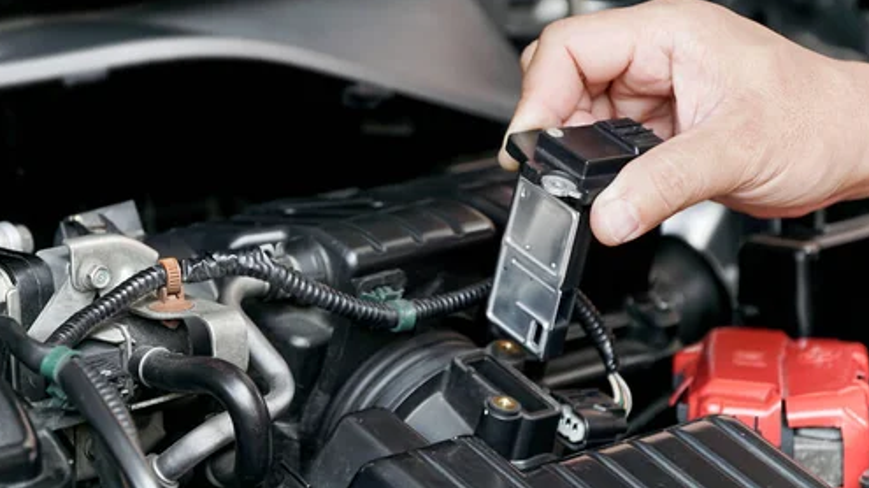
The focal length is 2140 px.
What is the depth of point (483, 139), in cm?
126.9
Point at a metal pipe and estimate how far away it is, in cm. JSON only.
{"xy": [222, 422], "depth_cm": 88.2}
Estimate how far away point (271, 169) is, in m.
1.23
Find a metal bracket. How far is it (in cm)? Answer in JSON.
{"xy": [92, 278], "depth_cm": 90.8}
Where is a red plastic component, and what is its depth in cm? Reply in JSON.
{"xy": [789, 399], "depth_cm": 100.6}
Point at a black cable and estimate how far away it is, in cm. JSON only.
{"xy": [272, 278], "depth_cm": 93.5}
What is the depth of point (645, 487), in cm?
87.8
